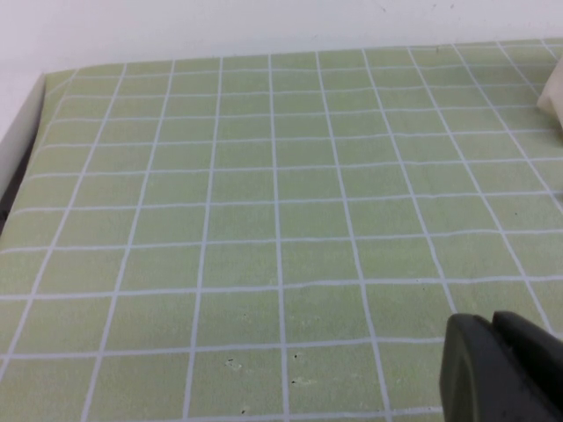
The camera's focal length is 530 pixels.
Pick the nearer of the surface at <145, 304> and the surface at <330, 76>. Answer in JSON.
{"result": "surface at <145, 304>"}
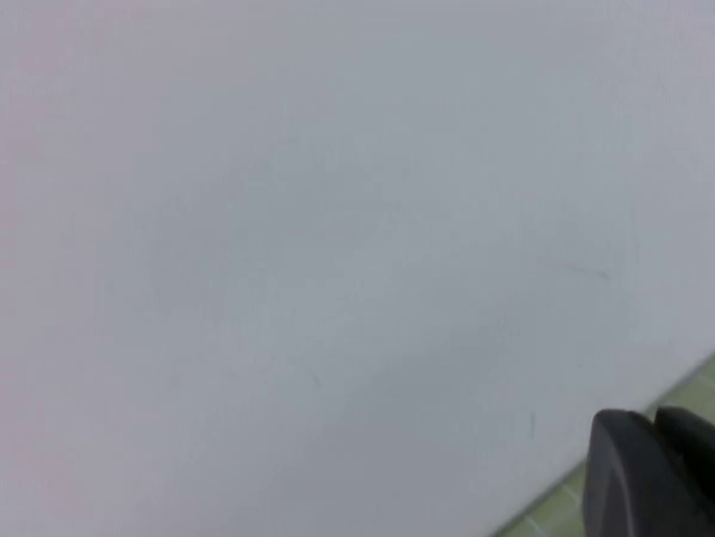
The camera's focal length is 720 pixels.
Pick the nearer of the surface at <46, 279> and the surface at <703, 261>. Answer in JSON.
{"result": "surface at <46, 279>"}
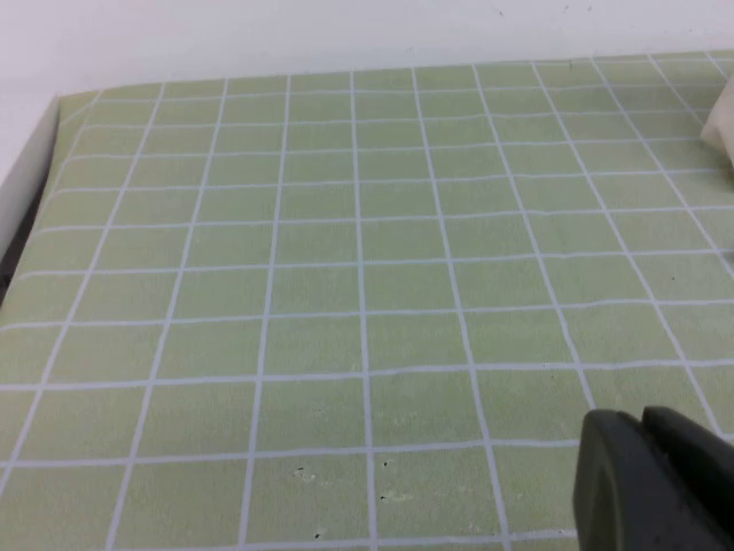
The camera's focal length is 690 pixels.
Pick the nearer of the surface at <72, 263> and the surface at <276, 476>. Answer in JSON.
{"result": "surface at <276, 476>"}
